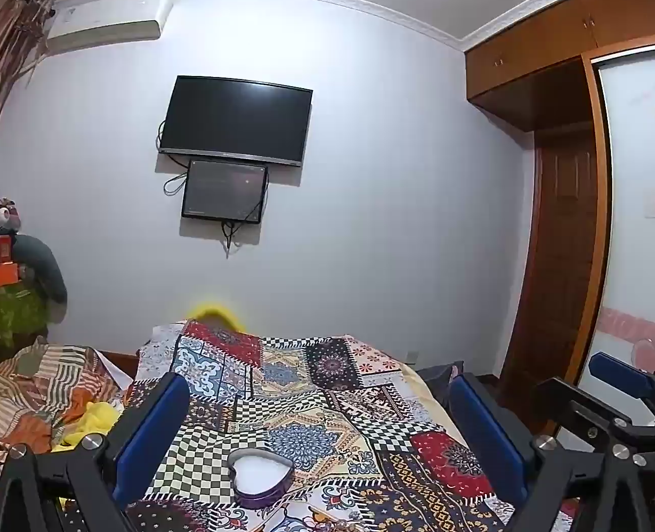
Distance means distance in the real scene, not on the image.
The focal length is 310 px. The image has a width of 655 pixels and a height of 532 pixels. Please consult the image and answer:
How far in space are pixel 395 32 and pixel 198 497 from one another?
2368mm

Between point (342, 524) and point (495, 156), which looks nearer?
point (342, 524)

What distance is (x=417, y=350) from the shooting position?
1.91m

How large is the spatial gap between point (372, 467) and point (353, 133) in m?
1.61

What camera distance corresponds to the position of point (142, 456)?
0.07m

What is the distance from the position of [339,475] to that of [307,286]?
1304mm

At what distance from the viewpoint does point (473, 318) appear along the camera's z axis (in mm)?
2012

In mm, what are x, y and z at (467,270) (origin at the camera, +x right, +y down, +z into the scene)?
(932, 21, 1936)

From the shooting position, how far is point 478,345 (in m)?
2.07

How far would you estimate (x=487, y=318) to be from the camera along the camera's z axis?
6.729ft

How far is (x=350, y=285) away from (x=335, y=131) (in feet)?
2.80

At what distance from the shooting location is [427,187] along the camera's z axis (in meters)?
1.78

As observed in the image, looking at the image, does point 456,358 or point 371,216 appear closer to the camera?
point 371,216

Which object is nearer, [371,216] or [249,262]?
[249,262]

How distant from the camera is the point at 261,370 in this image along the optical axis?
0.84m

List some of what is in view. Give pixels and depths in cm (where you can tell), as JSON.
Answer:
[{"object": "cluttered stand", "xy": [0, 290]}, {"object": "patterned bedspread", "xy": [420, 528], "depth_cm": 25.2}, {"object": "wooden wardrobe", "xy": [567, 265], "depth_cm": 159.6}, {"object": "heart-shaped purple box", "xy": [259, 478], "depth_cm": 36.6}, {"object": "TV", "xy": [235, 120], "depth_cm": 138.5}]

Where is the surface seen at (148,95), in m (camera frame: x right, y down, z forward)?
(-0.952, -0.944, 1.294)

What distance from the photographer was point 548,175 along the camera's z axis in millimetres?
1780
